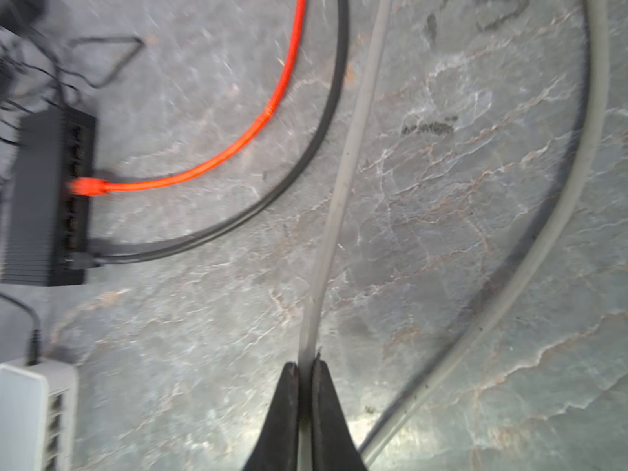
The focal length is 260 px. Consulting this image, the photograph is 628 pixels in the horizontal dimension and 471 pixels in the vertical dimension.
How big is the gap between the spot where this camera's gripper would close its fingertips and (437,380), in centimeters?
8.3

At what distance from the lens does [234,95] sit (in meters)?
0.189

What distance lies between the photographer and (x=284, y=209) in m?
0.171

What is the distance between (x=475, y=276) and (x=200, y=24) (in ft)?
0.837

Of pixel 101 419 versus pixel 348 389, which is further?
pixel 101 419

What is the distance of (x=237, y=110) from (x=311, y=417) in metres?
0.182

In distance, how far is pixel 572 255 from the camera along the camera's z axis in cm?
12.7

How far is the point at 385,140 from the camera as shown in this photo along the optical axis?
155mm

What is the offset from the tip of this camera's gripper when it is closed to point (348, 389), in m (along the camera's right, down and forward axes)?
(0.024, 0.033, 0.057)

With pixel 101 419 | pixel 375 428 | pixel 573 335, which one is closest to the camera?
pixel 573 335

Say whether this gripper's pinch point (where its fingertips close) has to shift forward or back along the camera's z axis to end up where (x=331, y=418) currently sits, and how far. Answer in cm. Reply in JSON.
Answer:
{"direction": "back", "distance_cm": 3.0}

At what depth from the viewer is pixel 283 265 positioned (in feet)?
0.553

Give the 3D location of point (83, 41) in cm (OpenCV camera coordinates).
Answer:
(-22.9, -18.1, 24.6)

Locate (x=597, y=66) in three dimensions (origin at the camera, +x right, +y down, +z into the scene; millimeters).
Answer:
(132, -74, 127)

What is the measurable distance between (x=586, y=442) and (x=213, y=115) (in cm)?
26.6

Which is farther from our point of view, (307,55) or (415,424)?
(307,55)

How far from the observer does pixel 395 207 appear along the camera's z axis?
0.151m

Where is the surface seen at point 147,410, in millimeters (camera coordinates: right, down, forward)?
(-123, 121, 194)

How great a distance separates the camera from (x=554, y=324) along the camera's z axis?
12.8 centimetres

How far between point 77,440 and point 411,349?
0.275 meters

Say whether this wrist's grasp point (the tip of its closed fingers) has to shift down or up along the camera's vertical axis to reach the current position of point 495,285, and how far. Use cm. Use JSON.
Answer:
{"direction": "up", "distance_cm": 2.4}

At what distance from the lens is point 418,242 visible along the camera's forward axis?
0.146 m

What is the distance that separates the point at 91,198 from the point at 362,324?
250 millimetres

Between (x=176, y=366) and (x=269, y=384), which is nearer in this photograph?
(x=269, y=384)

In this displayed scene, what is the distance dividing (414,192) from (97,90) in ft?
0.960

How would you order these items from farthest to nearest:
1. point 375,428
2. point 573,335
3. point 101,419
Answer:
point 101,419 > point 375,428 > point 573,335

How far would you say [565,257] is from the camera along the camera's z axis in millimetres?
128
